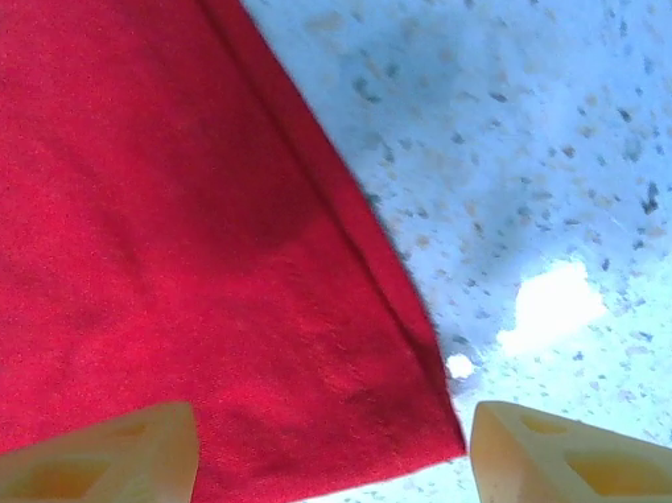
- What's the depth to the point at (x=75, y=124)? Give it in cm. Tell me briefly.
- The range from the camera to the point at (x=75, y=124) is 11.6 centimetres.
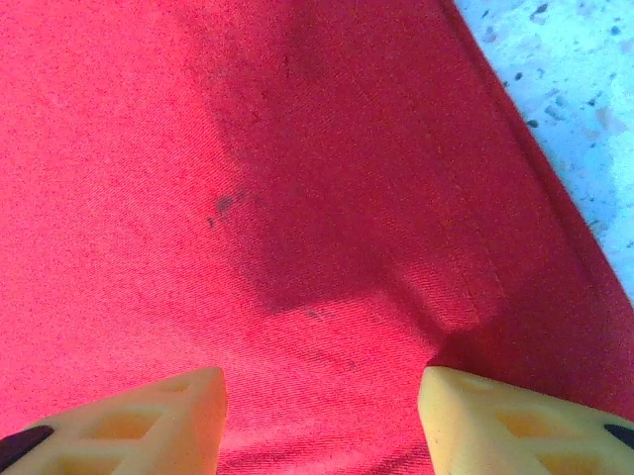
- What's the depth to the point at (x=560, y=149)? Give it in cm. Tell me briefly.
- The range from the camera to the point at (x=560, y=149) is 7.0 centimetres.
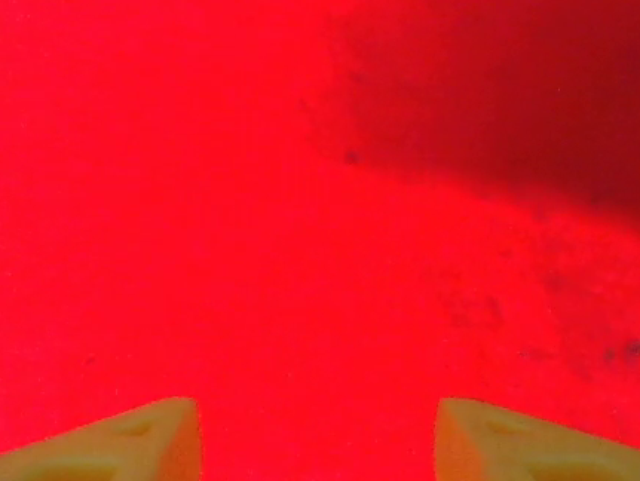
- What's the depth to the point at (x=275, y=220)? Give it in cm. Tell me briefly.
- The range from the camera to the point at (x=275, y=220) is 17.6 centimetres.
